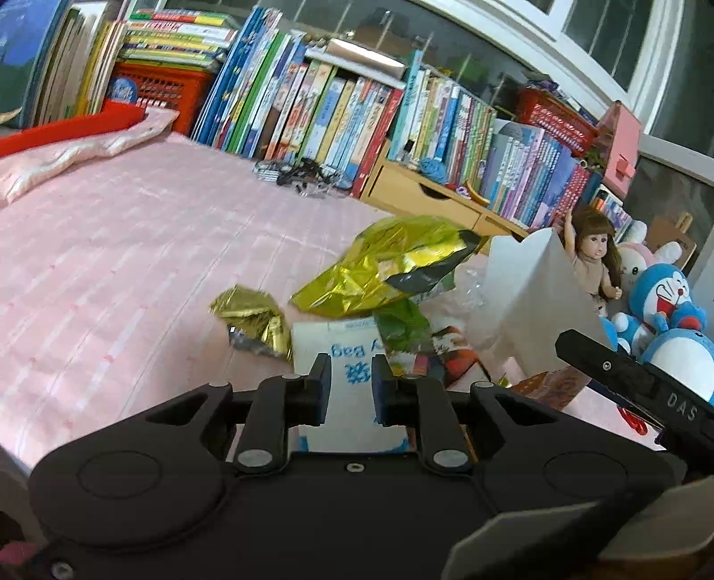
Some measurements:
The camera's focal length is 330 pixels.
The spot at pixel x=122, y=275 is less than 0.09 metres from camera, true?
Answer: nope
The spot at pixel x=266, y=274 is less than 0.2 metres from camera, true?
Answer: nope
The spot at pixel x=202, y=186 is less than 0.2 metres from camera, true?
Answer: nope
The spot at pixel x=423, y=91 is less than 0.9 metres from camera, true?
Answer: yep
